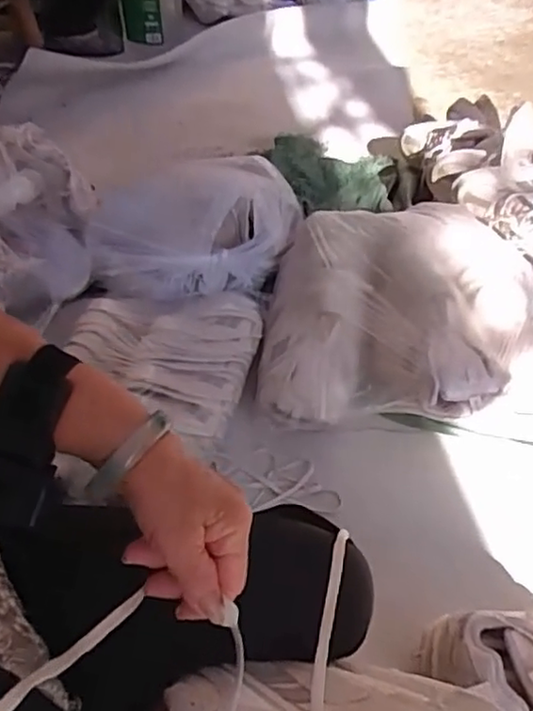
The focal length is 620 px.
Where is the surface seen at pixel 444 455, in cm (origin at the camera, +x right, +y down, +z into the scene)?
(27.1, 15.1, 97.6)

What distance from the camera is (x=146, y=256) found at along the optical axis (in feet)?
3.265

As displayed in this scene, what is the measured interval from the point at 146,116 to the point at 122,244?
0.704 metres

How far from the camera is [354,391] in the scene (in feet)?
3.068

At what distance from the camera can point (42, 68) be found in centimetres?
151.0

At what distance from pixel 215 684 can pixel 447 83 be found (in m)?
1.641

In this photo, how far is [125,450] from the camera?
0.343 m

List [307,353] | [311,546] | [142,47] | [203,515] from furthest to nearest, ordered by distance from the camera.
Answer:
[142,47] > [307,353] > [311,546] > [203,515]

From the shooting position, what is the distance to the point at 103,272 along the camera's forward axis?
101.5 centimetres

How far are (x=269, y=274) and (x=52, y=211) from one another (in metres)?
0.376

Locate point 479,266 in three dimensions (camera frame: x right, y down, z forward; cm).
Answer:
(32.4, -13.8, 96.2)

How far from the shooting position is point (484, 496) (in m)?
0.947

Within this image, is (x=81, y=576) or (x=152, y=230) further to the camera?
(x=152, y=230)

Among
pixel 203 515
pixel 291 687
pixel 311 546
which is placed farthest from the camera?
pixel 311 546

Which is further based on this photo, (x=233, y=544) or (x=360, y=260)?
(x=360, y=260)

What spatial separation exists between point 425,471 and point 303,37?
1.310 metres

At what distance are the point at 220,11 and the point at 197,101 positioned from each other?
35.2 centimetres

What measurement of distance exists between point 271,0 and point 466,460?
152.6 cm

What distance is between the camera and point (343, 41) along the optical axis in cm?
173.0

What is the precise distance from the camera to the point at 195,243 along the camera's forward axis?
0.968m

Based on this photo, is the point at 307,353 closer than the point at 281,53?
Yes

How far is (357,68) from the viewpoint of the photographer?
5.433ft

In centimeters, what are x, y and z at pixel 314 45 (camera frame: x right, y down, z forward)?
(13.3, -87.0, 171.1)
